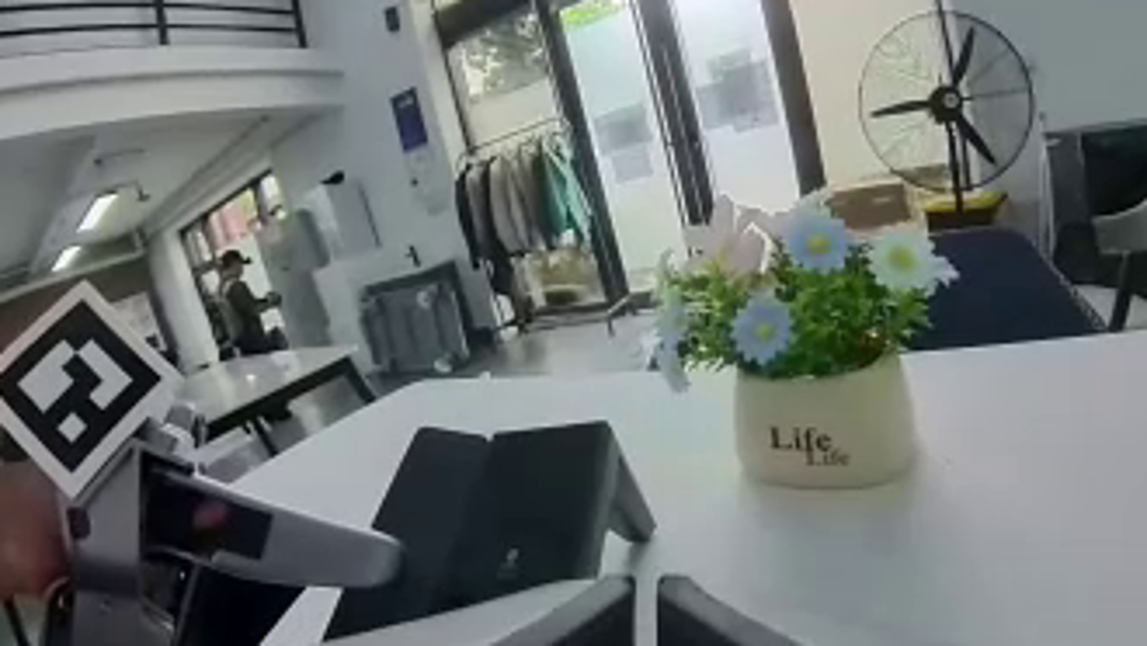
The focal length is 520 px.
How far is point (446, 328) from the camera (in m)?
3.661
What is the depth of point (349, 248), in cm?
404.0
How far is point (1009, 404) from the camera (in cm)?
34.3
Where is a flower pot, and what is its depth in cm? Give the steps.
Location: (811, 401)
Edges: (734, 436), (913, 415)
Size in pixels = √((913 - 734)² + (436 - 415)²) = 180 px
Physical size ≈ 11.5 cm
Depth = focal length × physical size / size in pixels = 520 × 11.5 / 180 = 33.2 cm
